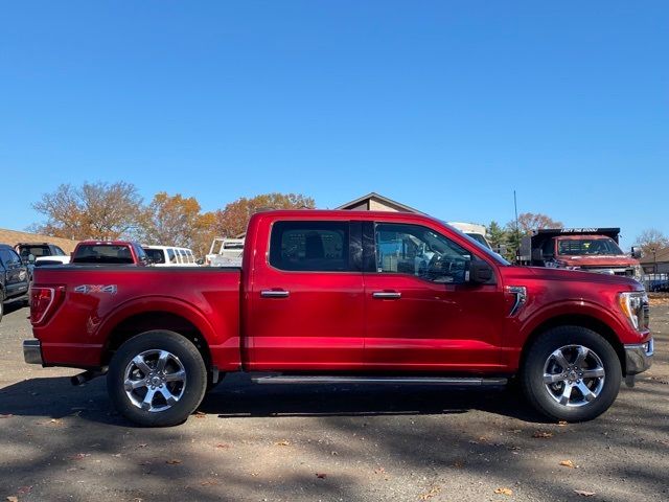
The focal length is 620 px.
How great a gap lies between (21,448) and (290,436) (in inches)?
88.0

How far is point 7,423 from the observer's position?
588cm

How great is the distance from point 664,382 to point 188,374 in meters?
5.56

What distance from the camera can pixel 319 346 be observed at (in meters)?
5.65

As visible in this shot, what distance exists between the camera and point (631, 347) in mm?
5625

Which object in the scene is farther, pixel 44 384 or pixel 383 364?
pixel 44 384

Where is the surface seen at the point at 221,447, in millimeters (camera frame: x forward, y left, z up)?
(5125, 943, -1630)

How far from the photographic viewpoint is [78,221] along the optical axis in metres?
60.3

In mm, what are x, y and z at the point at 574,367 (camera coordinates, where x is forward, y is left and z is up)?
(5641, -2195, -1067)

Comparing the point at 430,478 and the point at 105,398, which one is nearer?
the point at 430,478

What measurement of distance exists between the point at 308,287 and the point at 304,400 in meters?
1.67

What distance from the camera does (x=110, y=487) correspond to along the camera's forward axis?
4.28 meters

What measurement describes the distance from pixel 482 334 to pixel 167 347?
289cm

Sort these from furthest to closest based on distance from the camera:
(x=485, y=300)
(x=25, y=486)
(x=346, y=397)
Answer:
(x=346, y=397), (x=485, y=300), (x=25, y=486)

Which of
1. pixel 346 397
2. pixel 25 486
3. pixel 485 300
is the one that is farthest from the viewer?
pixel 346 397

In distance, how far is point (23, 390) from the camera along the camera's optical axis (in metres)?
7.32

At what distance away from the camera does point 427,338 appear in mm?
5664

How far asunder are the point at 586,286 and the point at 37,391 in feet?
20.3

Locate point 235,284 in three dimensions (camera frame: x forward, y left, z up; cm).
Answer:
(570, 91, -31)

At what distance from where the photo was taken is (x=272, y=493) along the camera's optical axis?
416 centimetres

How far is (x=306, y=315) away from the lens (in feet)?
18.5

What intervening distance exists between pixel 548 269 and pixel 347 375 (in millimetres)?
2156

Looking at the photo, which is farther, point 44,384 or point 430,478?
point 44,384
